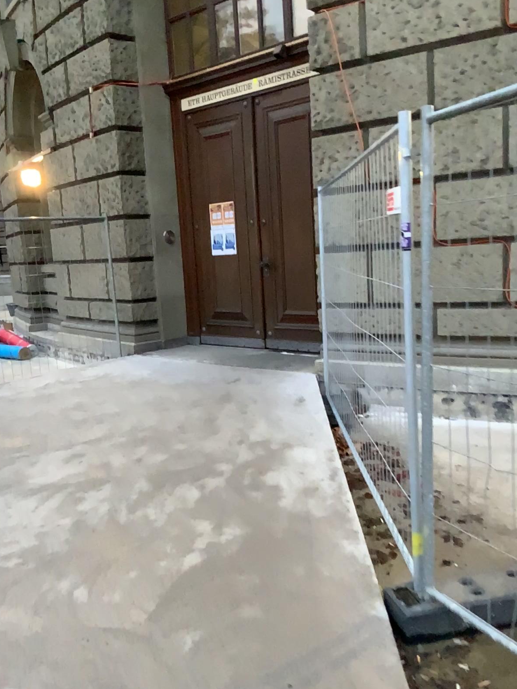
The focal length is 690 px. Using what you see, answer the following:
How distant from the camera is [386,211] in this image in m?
3.02

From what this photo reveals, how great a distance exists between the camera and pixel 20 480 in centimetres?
423

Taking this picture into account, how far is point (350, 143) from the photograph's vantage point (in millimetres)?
3276

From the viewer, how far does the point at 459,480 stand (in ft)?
13.1

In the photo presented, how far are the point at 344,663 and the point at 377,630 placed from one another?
233 mm

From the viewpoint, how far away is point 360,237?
3.44 meters

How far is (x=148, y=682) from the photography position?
7.61 feet

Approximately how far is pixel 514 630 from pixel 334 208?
7.04 feet

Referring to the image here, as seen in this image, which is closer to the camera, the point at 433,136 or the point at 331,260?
the point at 433,136

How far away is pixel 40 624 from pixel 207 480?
1.51 metres

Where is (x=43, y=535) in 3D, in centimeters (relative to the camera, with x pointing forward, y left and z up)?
(347, 108, -96)

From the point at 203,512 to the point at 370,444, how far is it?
959 mm

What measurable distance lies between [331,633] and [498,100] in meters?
1.92

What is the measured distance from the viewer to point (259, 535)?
3.35 m

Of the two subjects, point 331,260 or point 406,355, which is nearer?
point 406,355

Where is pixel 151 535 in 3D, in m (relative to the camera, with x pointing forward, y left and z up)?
(3.40, 0.53, -0.94)

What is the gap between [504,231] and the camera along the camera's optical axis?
2183mm

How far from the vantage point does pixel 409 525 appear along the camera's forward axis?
9.13 ft

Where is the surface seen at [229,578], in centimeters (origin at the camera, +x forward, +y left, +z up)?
(296, 12, -100)

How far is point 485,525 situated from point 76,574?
205cm
